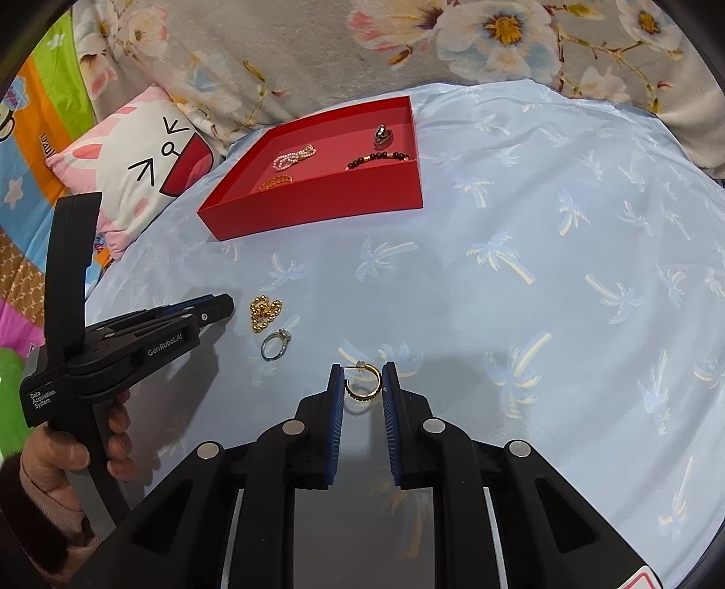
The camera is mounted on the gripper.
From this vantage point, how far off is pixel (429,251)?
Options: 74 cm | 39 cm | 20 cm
20 cm
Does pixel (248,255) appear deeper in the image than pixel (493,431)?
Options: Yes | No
Yes
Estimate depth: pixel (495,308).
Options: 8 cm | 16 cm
16 cm
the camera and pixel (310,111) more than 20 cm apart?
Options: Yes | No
Yes
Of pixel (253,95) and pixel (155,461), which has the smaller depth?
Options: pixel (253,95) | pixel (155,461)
pixel (155,461)
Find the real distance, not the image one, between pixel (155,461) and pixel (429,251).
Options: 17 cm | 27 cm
27 cm
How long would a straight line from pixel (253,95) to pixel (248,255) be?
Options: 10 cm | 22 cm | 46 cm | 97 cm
46 cm
